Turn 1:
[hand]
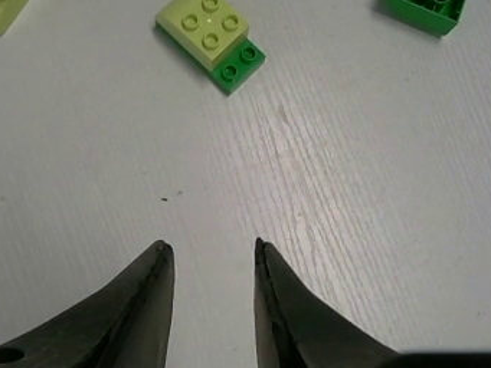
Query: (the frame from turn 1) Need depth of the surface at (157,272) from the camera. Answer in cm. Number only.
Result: 12.1
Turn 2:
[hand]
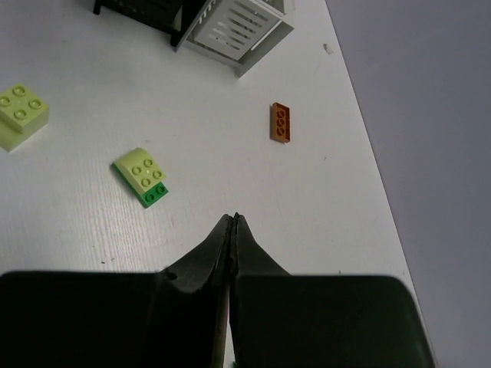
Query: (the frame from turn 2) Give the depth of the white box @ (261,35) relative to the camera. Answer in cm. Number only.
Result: 40.2
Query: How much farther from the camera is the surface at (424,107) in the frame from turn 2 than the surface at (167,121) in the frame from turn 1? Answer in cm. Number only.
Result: 23.0
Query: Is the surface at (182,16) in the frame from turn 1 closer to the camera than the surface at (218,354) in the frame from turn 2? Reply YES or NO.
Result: NO.
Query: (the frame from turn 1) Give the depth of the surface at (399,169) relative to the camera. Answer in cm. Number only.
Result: 34.8
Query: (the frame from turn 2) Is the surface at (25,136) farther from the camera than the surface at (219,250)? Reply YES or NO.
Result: YES.
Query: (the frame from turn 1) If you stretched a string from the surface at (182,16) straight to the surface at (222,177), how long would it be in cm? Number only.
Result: 9.6
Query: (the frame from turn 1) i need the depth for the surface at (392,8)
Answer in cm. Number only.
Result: 35.4
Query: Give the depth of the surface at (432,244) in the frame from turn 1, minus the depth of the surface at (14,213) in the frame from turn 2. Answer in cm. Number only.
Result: 6.2
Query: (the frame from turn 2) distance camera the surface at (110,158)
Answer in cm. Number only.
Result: 34.1
